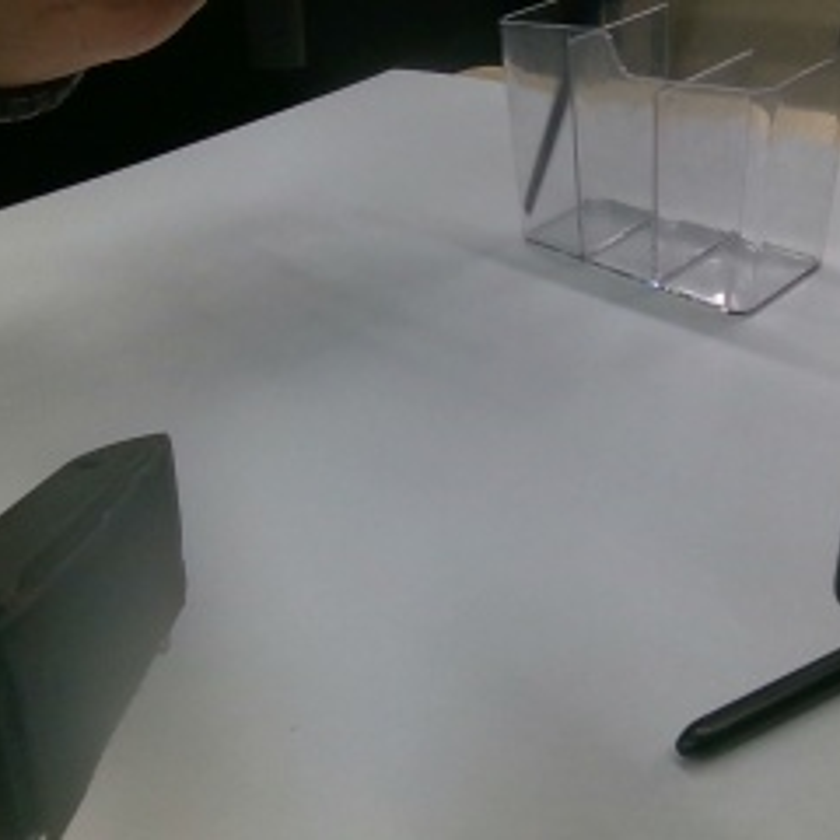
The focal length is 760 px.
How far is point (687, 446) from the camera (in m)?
0.240
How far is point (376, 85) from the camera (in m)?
0.655
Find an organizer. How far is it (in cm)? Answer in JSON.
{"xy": [677, 120], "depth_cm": 26.7}
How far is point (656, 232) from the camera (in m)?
0.302
